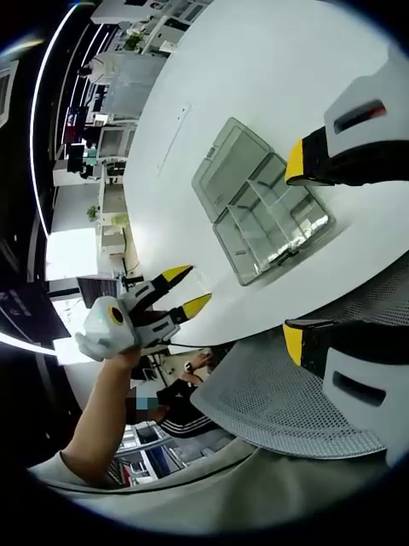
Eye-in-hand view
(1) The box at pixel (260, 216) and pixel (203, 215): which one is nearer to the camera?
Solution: the box at pixel (260, 216)
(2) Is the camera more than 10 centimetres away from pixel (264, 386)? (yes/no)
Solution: yes
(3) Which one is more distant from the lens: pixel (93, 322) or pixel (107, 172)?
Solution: pixel (107, 172)
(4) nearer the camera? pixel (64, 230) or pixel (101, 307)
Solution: pixel (101, 307)
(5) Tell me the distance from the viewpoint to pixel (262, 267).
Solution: approx. 22.4 centimetres
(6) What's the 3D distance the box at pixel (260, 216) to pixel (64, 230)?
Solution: approx. 571.7 centimetres
